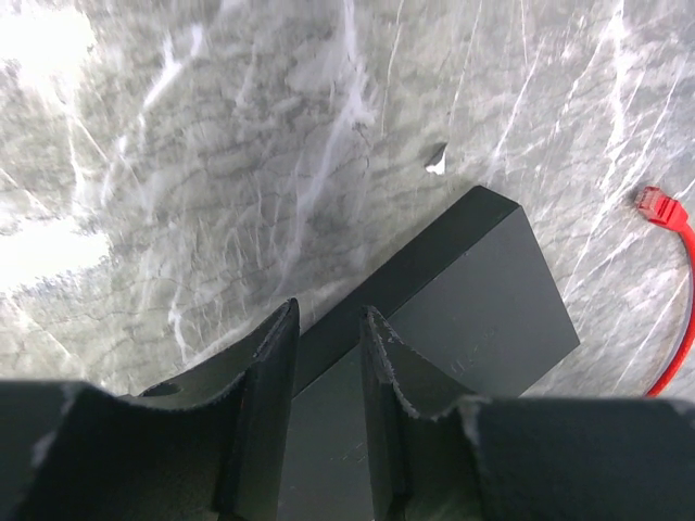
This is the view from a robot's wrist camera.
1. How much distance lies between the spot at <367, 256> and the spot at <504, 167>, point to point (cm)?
6.8 centimetres
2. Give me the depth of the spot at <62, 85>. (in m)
0.109 metres
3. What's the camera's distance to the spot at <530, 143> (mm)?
174 millimetres
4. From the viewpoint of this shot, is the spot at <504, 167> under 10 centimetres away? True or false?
false
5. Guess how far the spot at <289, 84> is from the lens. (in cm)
13.0 centimetres
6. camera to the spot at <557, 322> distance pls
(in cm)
18.8 centimetres
